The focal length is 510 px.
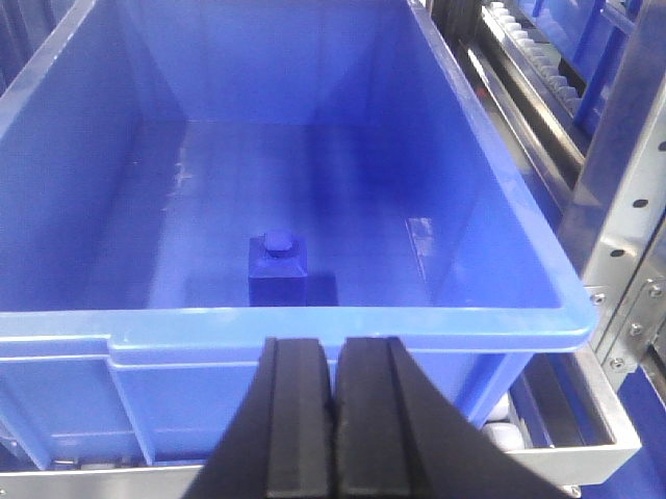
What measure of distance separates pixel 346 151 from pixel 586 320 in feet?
1.338

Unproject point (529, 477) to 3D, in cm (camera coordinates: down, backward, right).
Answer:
(3.2, -6.8, 2.6)

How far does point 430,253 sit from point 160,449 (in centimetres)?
26.8

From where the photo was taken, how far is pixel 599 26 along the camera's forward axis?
0.672 meters

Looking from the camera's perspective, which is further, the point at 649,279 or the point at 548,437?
the point at 649,279

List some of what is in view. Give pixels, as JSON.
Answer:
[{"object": "bin", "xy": [313, 332]}]

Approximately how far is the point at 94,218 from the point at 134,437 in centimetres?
22.2

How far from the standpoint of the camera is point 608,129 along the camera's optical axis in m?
0.404

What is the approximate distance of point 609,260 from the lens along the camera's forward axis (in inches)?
16.97

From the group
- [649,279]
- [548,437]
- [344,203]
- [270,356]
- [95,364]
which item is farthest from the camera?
[344,203]

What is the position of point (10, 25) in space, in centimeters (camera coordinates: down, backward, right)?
(-23.0, -57.2, -35.7)

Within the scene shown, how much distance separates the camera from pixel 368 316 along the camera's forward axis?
9.88 inches

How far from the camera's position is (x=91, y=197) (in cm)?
45.5

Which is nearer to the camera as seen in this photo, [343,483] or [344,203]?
[343,483]

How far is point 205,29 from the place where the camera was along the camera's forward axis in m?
0.581

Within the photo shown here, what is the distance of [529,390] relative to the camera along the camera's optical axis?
1.346 feet

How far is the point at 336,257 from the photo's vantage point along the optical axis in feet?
1.601
